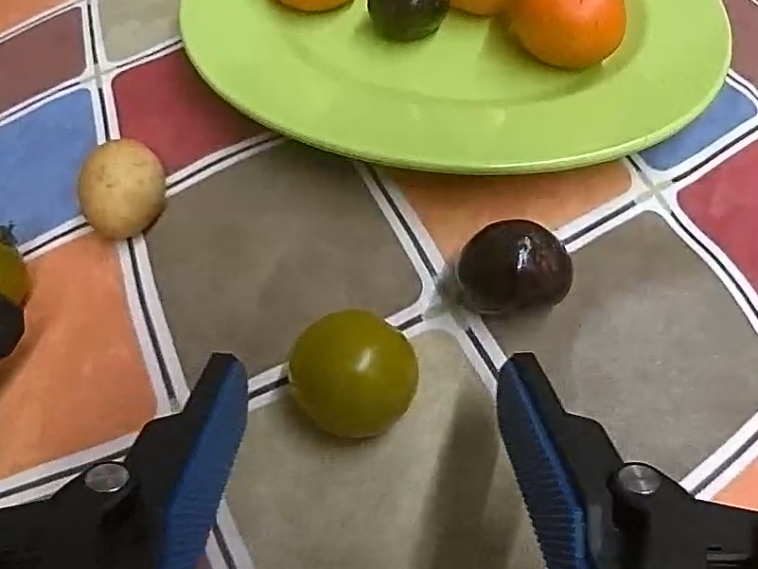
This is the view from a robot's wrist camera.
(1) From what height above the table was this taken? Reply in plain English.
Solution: The camera is at 5.3in.
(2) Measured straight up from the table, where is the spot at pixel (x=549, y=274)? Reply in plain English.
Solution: It's 0.7in up.
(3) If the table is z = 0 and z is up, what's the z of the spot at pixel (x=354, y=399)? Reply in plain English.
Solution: Its height is 0.8in.
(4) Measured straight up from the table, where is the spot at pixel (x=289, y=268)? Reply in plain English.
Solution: Its height is 0.0in.
